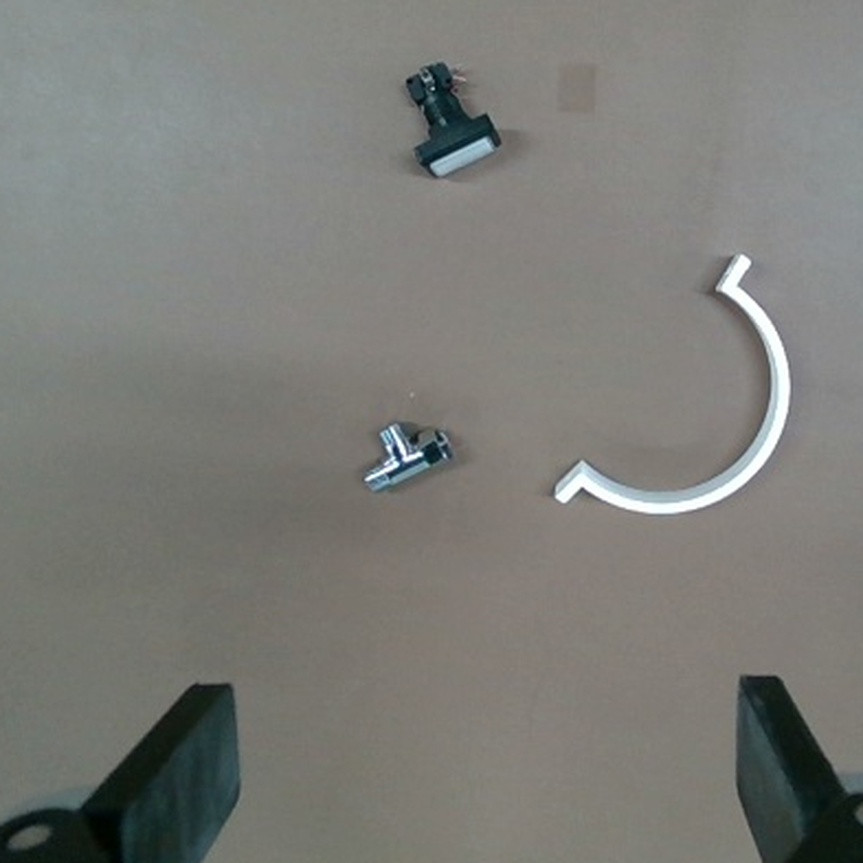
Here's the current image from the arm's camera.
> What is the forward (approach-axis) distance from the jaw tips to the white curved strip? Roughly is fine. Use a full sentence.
Projected onto the approach axis, the distance from the fingertips to the white curved strip comes to 389 millimeters.
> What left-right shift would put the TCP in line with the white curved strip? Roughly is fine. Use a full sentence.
The lateral offset of the white curved strip from the gripper fingertips is 83 millimeters to the right.
